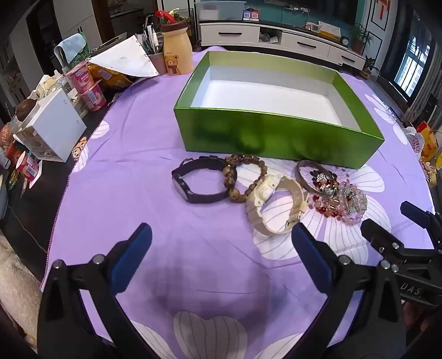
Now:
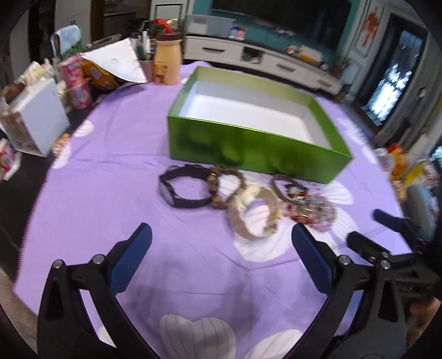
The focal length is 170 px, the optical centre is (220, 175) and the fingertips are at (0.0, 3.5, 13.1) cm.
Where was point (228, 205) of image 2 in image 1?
[246, 198]
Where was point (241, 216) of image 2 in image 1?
[258, 211]
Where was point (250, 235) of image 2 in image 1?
[269, 232]
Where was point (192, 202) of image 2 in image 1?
[207, 196]
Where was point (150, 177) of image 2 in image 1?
[164, 173]
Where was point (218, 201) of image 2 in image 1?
[235, 194]
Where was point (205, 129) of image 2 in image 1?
[220, 117]
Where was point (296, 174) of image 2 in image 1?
[323, 159]
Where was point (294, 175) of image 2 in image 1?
[321, 160]
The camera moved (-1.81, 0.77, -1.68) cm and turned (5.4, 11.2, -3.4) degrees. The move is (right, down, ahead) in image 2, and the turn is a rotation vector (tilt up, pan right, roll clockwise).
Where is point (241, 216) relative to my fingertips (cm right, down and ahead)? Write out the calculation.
Same point in image 1: (258, 211)
Lens distortion: small
With the camera's turn undone = (258, 211) rotated by (-5.4, -11.2, 3.4) degrees = (222, 228)
Disparity in x = 222 - 241 = -19 px
Pixels from centre = 222 - 220 = 2 px
Depth = (focal length × move right - pixels from centre × move ahead) / disparity = (170 × (-1.81) - 2 × (-1.68)) / (-19) = (-307.7 - (-3.36)) / (-19) = -304.34 / (-19) = 16.0 cm
Right of the camera ≈ 2.1 cm
Down from the camera ≈ 4.0 cm
Offset = (right, down, depth) - fingertips = (2.1, 4.0, 16.0) - (0.0, 3.5, 13.1) = (2.1, 0.5, 2.9) cm
Between the fingers? no
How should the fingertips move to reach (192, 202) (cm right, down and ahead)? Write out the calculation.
Same point in image 1: (207, 196)
Lens distortion: small
With the camera's turn undone = (207, 196) rotated by (-5.4, -11.2, 3.4) degrees = (170, 212)
Disparity in x = 170 - 192 = -22 px
Pixels from centre = 170 - 220 = -50 px
Depth = (focal length × move right - pixels from centre × move ahead) / disparity = (170 × (-1.81) - (-50) × (-1.68)) / (-22) = (-307.7 - 84) / (-22) = -391.7 / (-22) = 17.8 cm
Right of the camera = (x - centre x) × depth / focal length = (192 - 220) × 17.8 / 170 = -2.9 cm
Down from the camera = (y - centre y) × depth / focal length = (202 - 175) × 17.8 / 170 = 2.8 cm
Offset = (right, down, depth) - fingertips = (-2.9, 2.8, 17.8) - (0.0, 3.5, 13.1) = (-2.9, -0.7, 4.7) cm
Between the fingers? no
